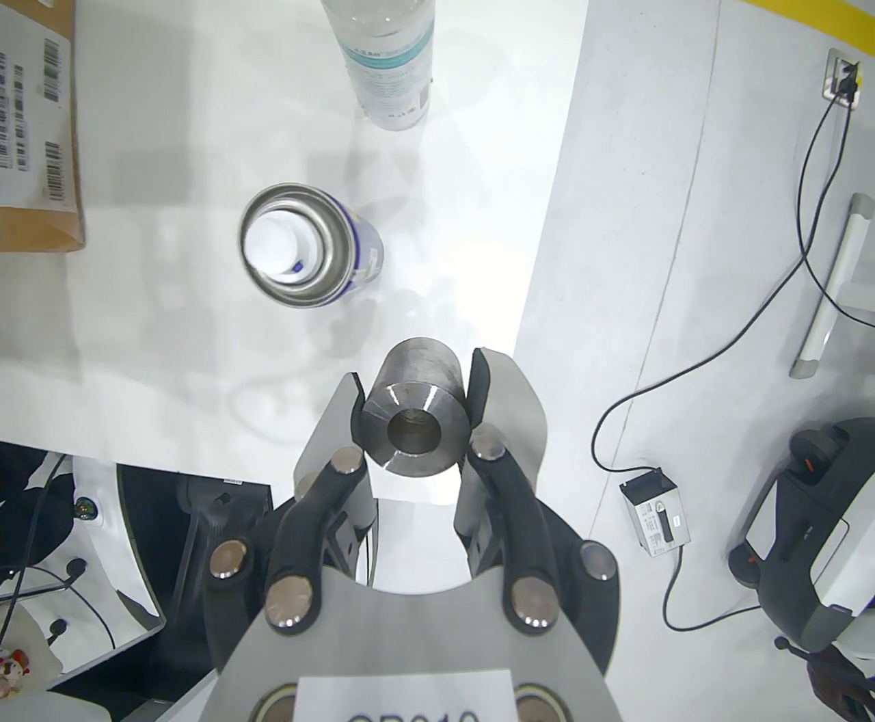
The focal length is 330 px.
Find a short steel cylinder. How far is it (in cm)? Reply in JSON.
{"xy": [416, 416], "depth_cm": 11.0}
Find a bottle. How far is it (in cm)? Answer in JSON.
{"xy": [391, 61], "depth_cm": 11.6}
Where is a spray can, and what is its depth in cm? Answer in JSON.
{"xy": [309, 245], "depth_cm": 11.0}
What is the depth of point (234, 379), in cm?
23.7
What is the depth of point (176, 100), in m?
0.180
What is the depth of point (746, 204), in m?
0.671
